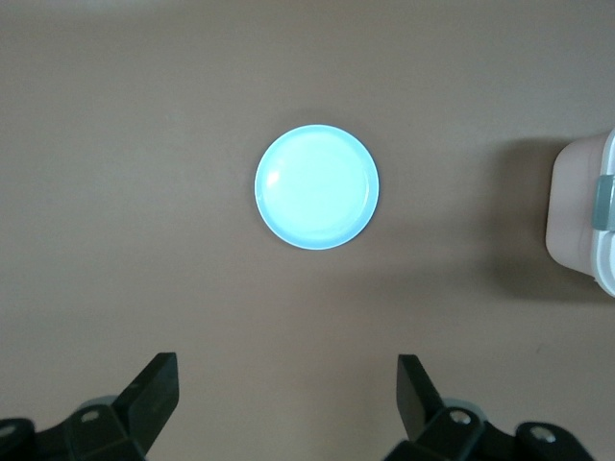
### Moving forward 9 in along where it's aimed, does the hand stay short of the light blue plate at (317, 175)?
Yes

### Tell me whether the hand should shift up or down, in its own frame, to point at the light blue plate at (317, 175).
Go up.

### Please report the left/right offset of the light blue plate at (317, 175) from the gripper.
2.0 cm right, roughly.

